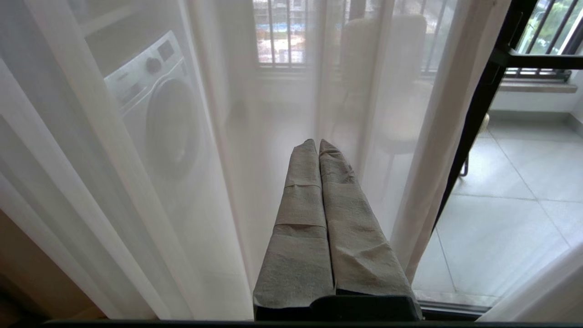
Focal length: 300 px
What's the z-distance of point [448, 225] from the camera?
It's roughly 152.6 centimeters from the lens.

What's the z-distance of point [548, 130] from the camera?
It's roughly 202.0 centimeters from the lens.

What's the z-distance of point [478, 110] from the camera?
It's roughly 55.6 centimeters from the lens.

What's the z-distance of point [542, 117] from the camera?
It's roughly 212.4 centimeters from the lens.

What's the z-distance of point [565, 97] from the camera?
It's roughly 204.1 centimeters from the lens.

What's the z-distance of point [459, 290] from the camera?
It's roughly 127.4 centimeters from the lens.

